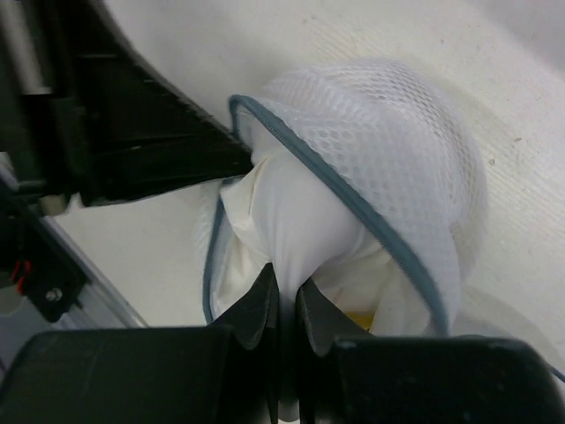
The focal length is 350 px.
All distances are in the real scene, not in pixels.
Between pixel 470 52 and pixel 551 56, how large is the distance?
43mm

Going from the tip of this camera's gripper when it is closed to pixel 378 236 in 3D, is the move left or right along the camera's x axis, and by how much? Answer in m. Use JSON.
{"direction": "right", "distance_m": 0.035}

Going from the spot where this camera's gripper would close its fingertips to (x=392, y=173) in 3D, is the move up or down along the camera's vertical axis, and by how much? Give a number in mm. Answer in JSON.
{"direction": "up", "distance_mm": 36}

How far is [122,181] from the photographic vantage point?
0.161 meters

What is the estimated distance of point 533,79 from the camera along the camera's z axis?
20.4 cm

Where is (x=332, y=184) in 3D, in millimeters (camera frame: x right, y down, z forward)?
(16, -13, 132)

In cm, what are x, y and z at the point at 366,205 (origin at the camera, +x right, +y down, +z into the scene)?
(3.0, -0.5, 13.3)

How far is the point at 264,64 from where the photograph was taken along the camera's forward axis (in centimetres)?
26.0

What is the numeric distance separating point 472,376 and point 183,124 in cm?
16.0

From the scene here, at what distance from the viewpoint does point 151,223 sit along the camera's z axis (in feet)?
1.022

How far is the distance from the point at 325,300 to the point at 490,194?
174 millimetres

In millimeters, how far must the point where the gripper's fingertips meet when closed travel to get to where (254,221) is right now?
21

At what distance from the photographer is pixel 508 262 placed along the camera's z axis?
0.718ft

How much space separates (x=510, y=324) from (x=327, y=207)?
174 mm

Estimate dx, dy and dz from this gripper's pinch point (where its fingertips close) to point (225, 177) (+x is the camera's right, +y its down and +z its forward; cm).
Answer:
(-3.3, -4.0, 3.8)

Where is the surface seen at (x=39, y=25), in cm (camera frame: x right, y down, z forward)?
(-8.4, -6.4, 11.5)

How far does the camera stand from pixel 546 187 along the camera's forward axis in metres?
0.208

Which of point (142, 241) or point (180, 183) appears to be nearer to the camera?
point (180, 183)

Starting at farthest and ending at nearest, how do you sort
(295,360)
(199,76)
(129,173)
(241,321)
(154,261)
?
(154,261)
(199,76)
(129,173)
(295,360)
(241,321)

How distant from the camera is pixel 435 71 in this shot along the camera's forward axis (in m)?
0.221

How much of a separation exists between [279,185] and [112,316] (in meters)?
0.282

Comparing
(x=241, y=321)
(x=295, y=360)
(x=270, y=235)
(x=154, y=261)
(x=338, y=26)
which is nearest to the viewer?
(x=241, y=321)

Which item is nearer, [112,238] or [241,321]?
[241,321]

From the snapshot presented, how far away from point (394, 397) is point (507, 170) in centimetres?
22.7

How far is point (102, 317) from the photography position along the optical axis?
34.1cm

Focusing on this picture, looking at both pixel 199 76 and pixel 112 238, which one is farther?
pixel 112 238

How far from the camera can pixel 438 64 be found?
22.0 cm
